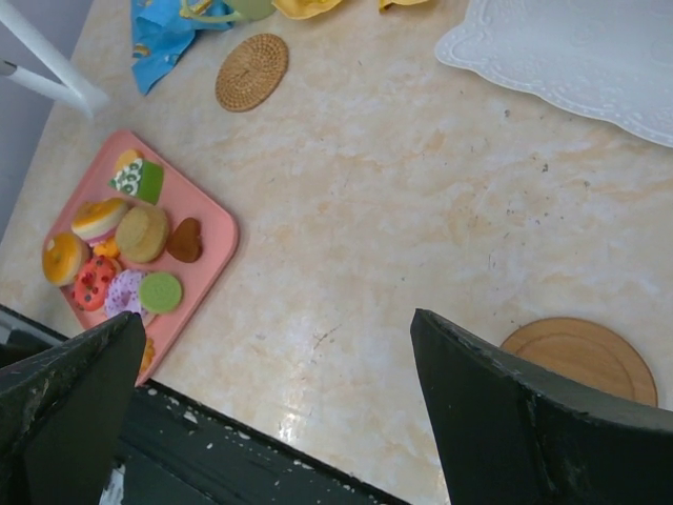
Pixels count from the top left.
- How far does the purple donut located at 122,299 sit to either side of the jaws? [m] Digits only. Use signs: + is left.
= +0.178
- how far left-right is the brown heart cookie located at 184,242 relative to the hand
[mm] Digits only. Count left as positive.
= +108
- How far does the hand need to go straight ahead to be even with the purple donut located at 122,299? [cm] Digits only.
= 20.5
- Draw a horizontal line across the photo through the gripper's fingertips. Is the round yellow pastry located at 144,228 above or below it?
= above
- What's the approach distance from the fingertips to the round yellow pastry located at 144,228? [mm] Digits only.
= 258
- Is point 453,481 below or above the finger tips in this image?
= below
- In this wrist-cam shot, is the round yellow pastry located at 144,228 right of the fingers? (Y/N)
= N
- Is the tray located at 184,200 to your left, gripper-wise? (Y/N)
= Y
